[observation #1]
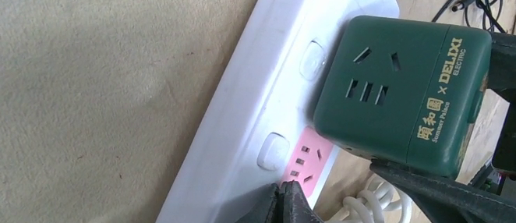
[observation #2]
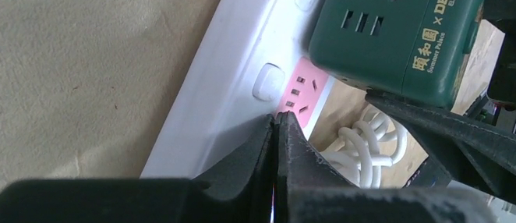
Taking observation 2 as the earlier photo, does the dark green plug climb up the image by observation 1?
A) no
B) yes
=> A) no
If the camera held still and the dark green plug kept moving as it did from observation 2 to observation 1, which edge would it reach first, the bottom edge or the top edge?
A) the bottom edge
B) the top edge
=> A) the bottom edge
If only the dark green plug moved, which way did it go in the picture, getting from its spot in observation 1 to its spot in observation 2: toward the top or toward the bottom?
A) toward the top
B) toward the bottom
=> A) toward the top
